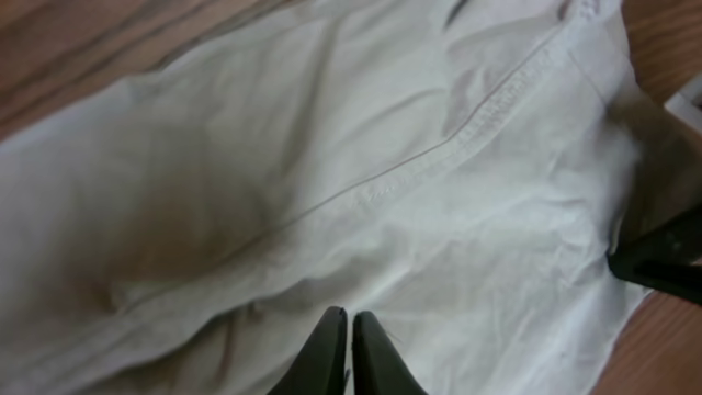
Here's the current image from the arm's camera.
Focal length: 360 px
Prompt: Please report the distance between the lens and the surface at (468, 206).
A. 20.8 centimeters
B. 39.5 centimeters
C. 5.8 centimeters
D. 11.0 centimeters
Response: A

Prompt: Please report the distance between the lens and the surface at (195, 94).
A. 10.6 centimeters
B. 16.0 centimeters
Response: B

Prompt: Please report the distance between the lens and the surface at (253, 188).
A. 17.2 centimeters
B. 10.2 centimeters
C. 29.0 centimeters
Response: A

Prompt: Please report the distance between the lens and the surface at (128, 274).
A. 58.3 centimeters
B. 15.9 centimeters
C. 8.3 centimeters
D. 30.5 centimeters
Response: B

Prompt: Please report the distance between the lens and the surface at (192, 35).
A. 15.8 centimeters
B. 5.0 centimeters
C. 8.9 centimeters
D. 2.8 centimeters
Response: A

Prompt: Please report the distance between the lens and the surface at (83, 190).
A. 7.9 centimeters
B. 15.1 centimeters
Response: B

